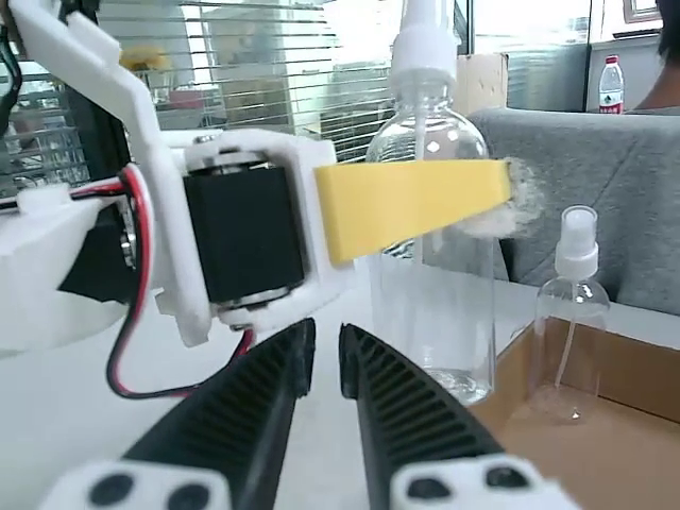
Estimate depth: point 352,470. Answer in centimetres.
Around 29.3 centimetres.
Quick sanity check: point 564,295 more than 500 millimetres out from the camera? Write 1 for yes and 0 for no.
0
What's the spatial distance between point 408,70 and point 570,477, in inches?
Around 9.6 inches.
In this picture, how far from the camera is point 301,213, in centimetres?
Around 9.9 centimetres.
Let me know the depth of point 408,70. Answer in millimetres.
Around 153 millimetres.
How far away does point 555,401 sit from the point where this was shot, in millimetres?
Around 313 millimetres.
